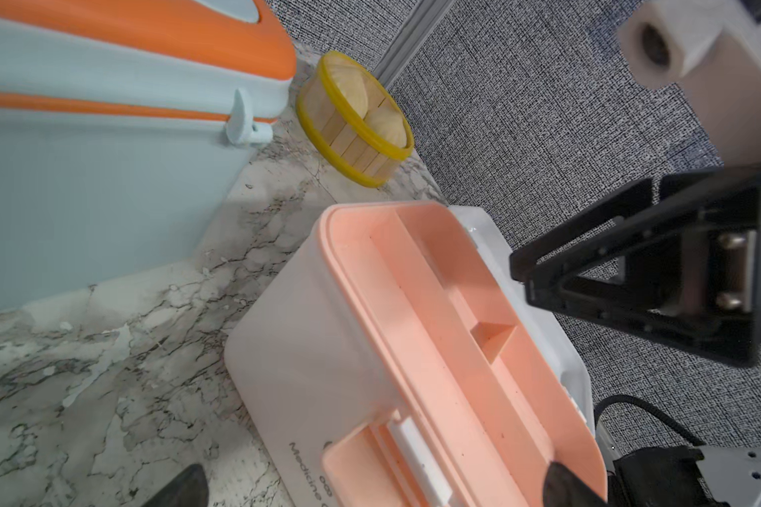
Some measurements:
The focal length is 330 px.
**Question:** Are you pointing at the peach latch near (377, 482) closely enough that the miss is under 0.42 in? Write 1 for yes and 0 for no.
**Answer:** 0

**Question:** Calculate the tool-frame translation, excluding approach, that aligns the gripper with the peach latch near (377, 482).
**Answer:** right 0.3 cm, down 2.3 cm

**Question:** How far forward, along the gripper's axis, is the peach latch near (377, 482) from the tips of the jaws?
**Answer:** 1.5 cm

